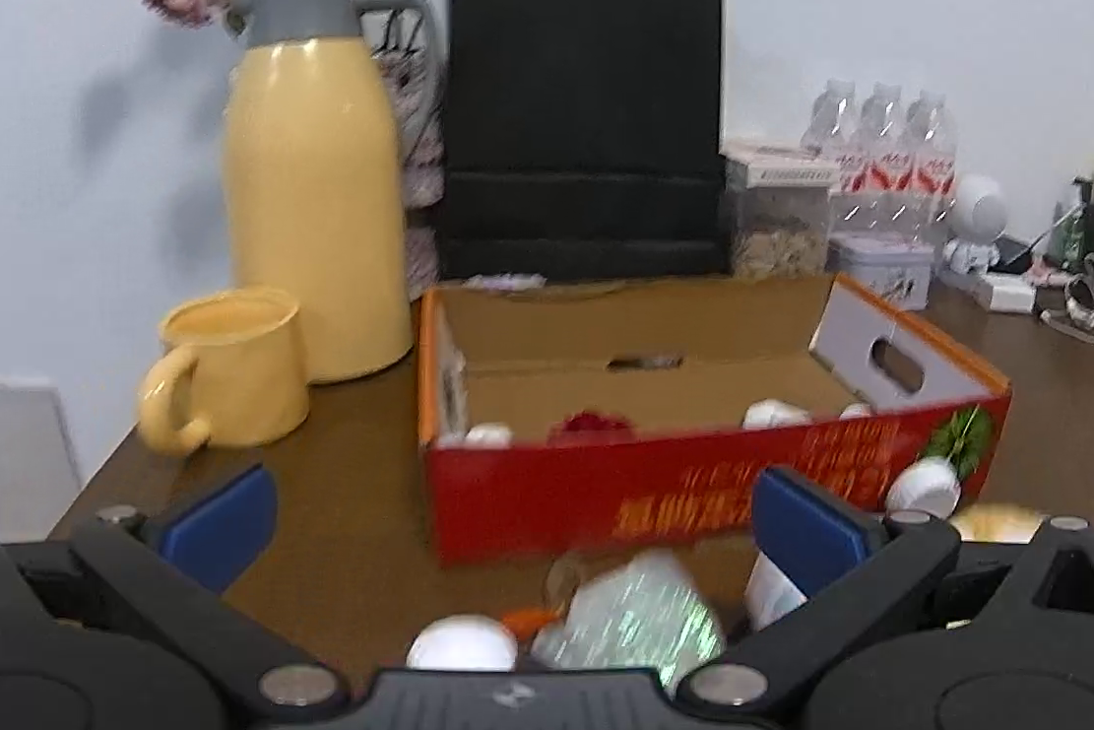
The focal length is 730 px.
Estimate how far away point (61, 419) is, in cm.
86.1
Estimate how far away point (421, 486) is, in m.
0.410
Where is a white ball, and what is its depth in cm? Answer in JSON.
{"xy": [461, 643], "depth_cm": 26.9}
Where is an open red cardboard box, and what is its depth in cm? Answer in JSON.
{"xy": [672, 484], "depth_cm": 33.2}
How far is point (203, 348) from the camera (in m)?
0.417
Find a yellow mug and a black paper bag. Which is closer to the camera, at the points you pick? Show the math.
Yellow mug: pixel (234, 368), depth ≈ 42.7 cm
Black paper bag: pixel (584, 118), depth ≈ 65.0 cm
Depths: 42.7 < 65.0
Closer to the camera: yellow mug
